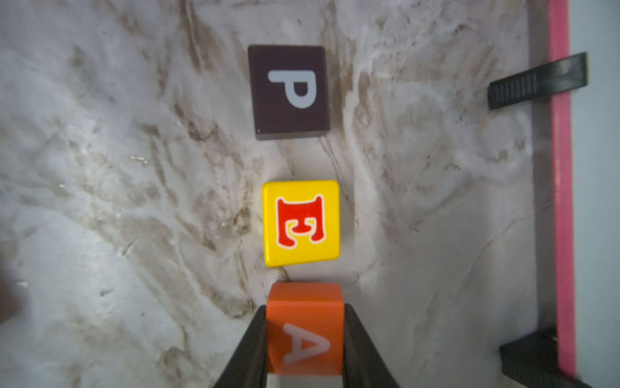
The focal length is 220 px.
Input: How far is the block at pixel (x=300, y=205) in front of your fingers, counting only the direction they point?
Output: 0.7 centimetres
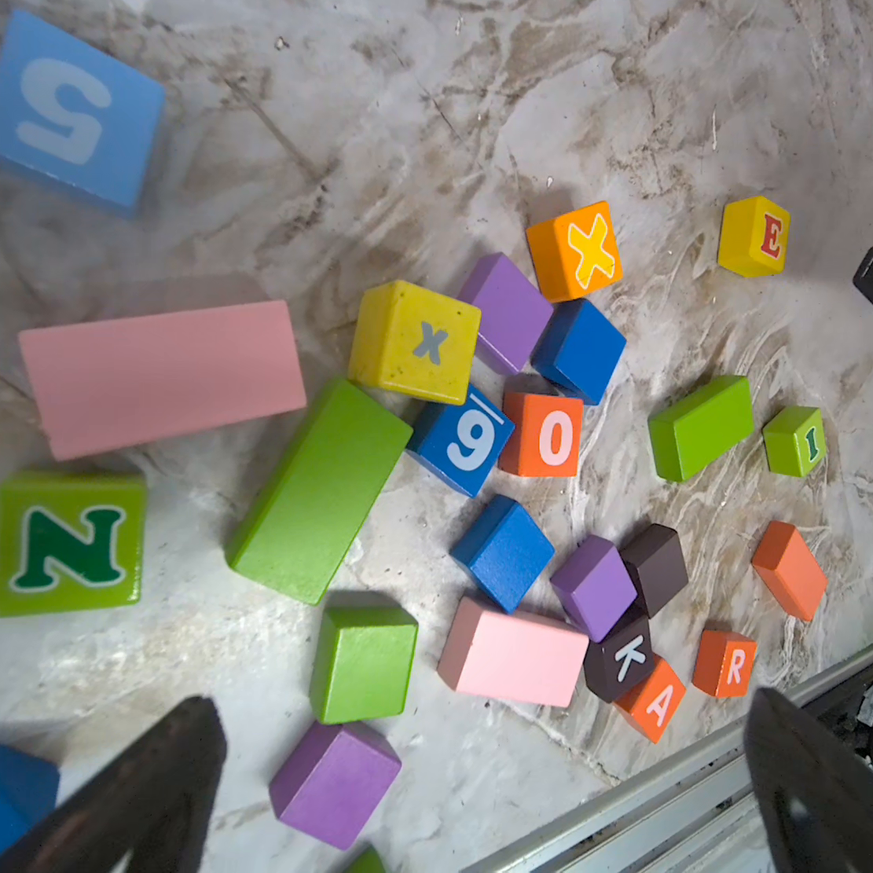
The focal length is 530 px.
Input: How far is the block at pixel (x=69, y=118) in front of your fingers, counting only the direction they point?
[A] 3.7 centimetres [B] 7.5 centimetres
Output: [B] 7.5 centimetres
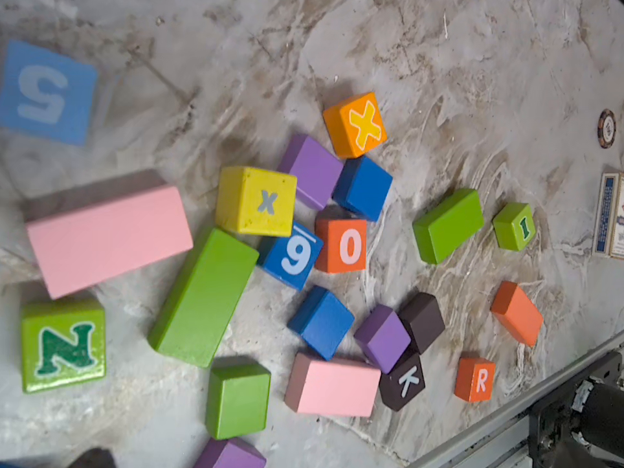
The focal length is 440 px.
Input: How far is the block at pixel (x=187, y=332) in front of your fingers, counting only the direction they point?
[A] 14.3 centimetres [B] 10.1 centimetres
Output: [B] 10.1 centimetres
